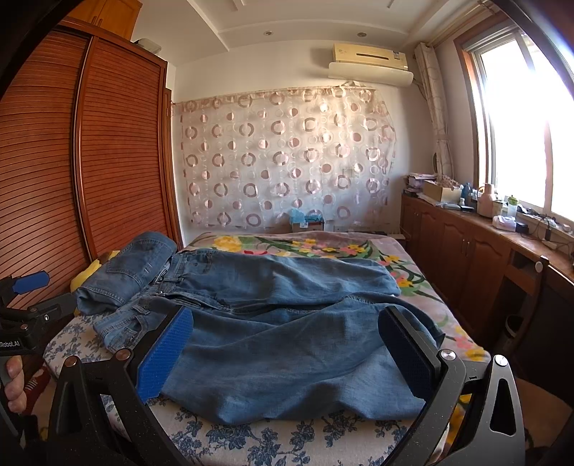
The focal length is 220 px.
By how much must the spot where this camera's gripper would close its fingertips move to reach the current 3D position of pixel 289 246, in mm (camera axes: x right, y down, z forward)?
(27, -27, 1188)

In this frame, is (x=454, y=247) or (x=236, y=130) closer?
(x=454, y=247)

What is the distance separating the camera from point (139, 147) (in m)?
1.00

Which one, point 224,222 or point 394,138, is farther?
point 224,222

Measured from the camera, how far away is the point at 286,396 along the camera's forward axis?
0.604 ft

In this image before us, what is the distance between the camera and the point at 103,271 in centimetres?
37.4

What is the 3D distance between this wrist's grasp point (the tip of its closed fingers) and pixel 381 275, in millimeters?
339

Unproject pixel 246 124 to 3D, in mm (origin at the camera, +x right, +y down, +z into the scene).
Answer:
(-364, -1143, 1897)

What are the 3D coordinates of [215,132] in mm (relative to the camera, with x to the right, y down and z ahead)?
(-685, -1110, 1940)

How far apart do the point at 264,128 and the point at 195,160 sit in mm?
771

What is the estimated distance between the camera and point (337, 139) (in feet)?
6.09

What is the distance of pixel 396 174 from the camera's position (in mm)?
1875

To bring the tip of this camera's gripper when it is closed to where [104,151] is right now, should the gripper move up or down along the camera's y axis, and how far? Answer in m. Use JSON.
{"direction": "up", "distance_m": 0.491}

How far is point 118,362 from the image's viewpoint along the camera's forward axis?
57 mm

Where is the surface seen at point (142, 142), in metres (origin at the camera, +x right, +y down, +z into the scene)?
(-0.839, -0.600, 1.021)

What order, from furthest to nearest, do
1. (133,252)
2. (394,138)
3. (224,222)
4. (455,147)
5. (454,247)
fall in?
(224,222)
(394,138)
(455,147)
(454,247)
(133,252)

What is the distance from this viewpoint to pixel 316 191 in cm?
205.4

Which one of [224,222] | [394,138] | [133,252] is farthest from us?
[224,222]

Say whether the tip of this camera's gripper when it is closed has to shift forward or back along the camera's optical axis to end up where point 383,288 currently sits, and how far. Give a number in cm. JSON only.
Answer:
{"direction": "forward", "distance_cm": 24.8}

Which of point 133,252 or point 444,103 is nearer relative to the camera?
point 133,252

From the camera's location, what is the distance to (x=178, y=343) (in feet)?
0.29

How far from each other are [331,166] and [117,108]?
1771 mm

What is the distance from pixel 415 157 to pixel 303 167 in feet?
3.72

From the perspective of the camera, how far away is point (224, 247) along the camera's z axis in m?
1.31

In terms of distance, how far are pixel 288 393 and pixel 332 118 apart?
212.5 cm

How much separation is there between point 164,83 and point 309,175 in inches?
58.55

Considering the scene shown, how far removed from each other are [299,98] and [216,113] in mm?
822
